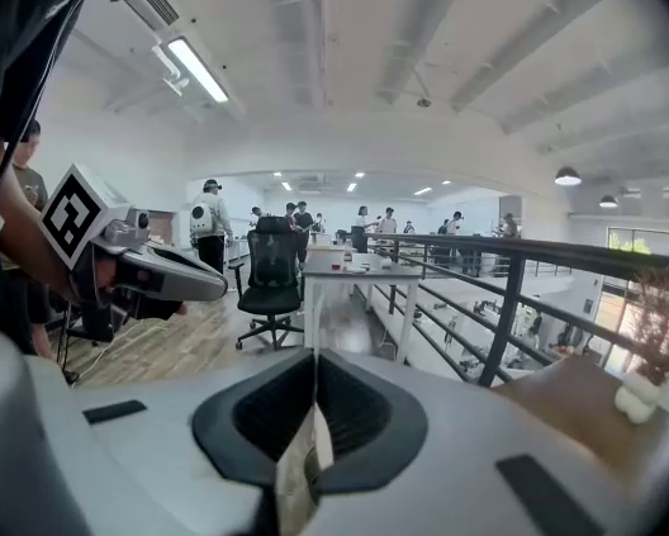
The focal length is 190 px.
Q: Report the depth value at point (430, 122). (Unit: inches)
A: 120.7 inches.
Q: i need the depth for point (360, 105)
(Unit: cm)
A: Roughly 294.1 centimeters.
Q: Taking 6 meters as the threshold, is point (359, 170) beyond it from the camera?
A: no
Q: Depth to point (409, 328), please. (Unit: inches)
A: I'd estimate 52.8 inches.
